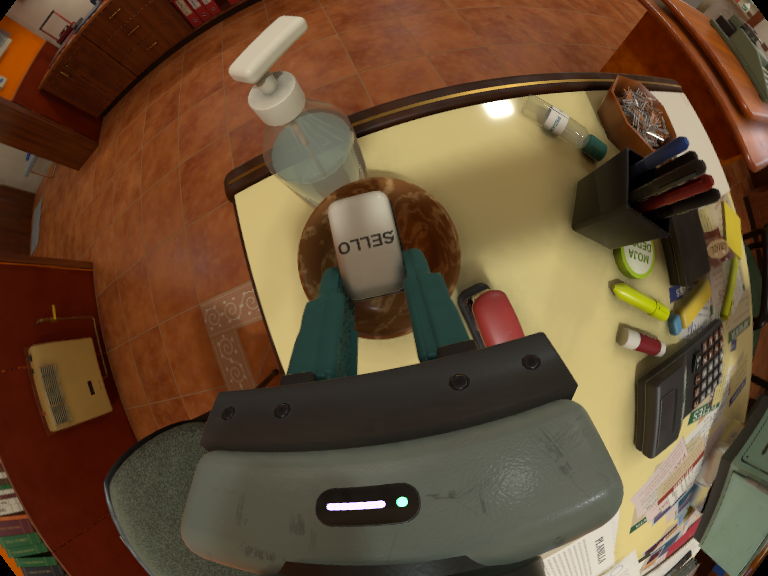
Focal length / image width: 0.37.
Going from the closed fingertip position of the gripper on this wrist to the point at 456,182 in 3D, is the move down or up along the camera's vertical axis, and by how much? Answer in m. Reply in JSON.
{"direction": "up", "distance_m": 0.092}

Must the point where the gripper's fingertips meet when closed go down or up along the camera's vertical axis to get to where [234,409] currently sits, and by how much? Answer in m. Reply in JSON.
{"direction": "down", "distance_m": 0.037}

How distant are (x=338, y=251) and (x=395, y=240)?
2.8cm

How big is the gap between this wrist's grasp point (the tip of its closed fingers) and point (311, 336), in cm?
6.2

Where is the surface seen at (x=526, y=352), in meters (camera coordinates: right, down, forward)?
(0.034, 0.015, 0.060)

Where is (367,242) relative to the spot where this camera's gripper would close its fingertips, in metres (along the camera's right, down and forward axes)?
(-0.004, -0.017, -0.021)

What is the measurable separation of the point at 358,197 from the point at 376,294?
0.159 feet

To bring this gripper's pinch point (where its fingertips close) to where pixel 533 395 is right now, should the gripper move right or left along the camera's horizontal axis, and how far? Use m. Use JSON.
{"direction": "right", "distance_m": 0.035}

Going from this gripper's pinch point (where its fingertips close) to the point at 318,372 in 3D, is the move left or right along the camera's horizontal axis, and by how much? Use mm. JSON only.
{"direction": "left", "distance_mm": 17}

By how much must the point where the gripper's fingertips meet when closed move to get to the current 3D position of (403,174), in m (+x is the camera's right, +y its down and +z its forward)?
(0.021, -0.099, 0.089)

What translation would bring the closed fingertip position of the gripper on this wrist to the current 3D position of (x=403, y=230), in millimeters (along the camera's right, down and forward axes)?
(20, -43, 75)

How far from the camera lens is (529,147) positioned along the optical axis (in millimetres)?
232

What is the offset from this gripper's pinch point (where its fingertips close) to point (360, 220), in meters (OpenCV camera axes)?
(-0.008, -0.028, -0.021)

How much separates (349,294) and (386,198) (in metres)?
0.051

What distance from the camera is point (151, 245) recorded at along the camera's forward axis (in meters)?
1.113

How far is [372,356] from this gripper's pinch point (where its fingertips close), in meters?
0.109

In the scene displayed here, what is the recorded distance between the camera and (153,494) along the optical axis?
29.6cm

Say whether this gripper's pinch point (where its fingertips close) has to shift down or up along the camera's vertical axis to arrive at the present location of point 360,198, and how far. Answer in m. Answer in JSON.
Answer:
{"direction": "up", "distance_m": 0.040}

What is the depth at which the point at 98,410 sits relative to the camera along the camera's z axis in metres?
0.854

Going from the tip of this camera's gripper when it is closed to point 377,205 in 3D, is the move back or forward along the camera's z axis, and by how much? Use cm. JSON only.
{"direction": "back", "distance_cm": 2.2}
